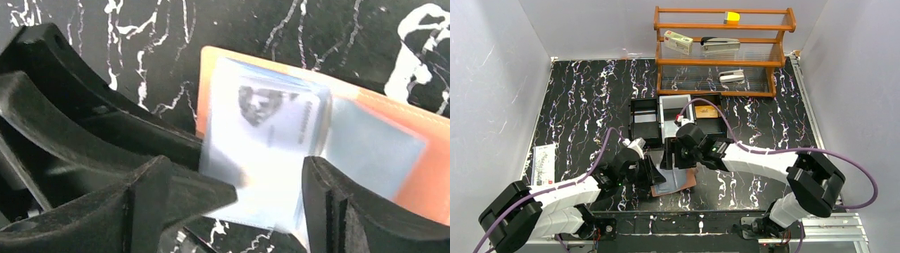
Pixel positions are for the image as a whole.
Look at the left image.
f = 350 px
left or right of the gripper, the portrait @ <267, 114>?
Right.

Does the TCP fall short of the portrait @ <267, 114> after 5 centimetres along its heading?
No.

